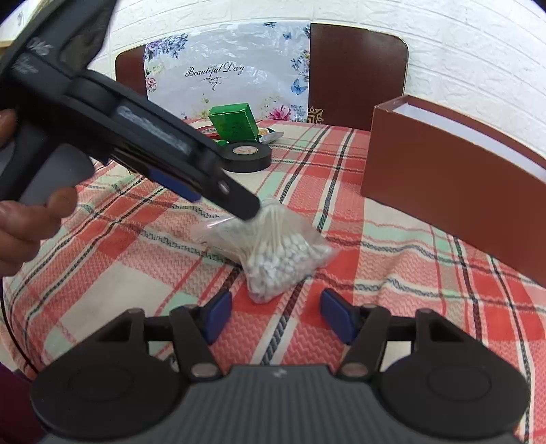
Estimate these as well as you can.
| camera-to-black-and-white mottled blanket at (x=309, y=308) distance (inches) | No black-and-white mottled blanket in view |
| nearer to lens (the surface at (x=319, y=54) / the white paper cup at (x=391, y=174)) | Not visible |
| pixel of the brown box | (x=444, y=191) |
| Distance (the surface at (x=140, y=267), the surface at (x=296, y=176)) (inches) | 8.4 |
